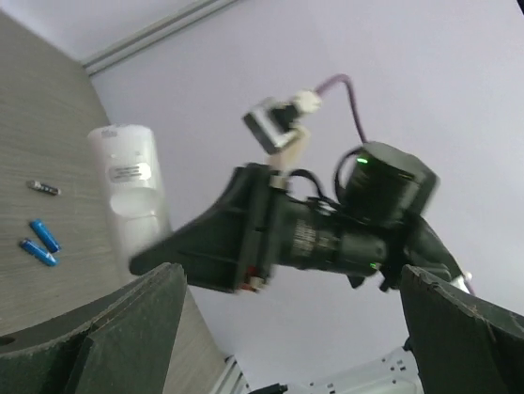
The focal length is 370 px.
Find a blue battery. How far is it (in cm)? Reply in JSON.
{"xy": [38, 226], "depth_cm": 42.0}
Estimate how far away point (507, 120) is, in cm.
79.2
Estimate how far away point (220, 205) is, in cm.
27.8
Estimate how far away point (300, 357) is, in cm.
81.7
